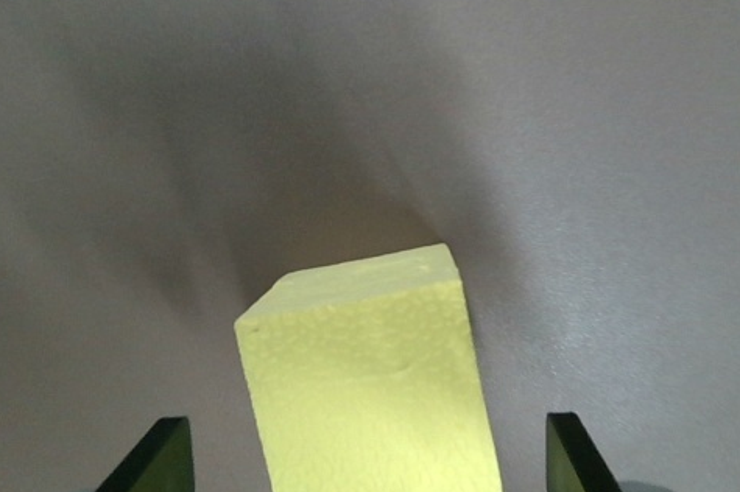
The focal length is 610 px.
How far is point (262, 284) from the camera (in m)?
0.212
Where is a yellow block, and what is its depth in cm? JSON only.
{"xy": [355, 349], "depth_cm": 14.6}
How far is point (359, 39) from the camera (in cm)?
20.4
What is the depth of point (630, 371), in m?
0.214
